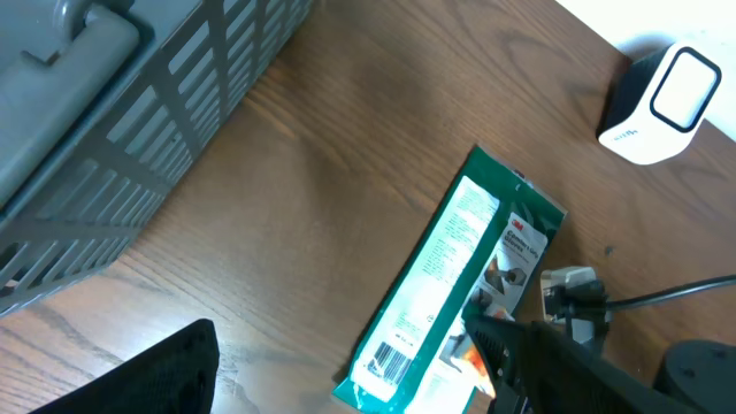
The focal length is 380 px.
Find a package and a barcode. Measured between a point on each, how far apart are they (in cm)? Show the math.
Package: at (418, 374), depth ~ 36.6 cm
Barcode: at (389, 363), depth ~ 36.0 cm
Difference in the image plane ~ 3.1 cm
Depth difference = 36.6 - 36.0 = 0.6 cm
Distance = sqrt(difference in the image plane**2 + depth difference**2) = sqrt(3.1**2 + 0.6**2) = 3.2 cm
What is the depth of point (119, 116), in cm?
13.4
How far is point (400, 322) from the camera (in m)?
0.368
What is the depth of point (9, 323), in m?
0.294
